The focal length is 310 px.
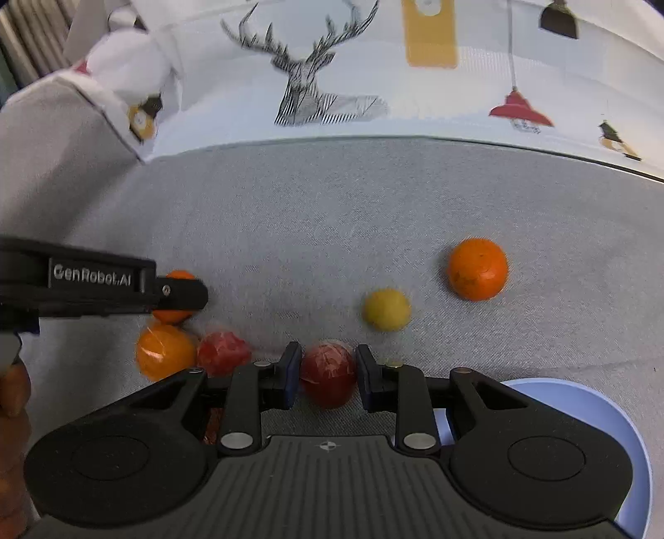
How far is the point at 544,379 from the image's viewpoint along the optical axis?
123 millimetres

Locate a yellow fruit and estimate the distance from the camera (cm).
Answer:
(387, 310), 17.4 cm

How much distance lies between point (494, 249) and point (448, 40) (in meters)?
0.280

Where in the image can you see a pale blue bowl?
[587,402]

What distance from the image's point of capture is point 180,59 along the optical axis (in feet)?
1.004

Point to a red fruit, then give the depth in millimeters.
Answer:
[224,353], 163 millimeters

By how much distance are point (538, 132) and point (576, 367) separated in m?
0.247

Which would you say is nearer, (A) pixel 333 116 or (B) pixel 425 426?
(B) pixel 425 426

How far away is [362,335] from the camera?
7.17 inches

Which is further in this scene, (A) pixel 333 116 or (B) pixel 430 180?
(A) pixel 333 116

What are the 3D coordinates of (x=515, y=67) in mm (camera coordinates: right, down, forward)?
(222, -251, 255)

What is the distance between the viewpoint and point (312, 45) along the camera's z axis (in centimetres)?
30.2

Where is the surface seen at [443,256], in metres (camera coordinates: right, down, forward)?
(0.076, -0.015, 0.199)

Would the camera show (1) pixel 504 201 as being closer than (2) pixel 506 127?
Yes

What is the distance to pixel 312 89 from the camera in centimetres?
32.1

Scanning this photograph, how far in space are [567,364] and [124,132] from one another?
479 millimetres

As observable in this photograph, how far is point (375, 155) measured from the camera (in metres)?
0.259

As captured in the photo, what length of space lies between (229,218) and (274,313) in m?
0.099

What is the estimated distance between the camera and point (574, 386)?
116 mm

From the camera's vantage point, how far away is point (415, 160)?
249 millimetres
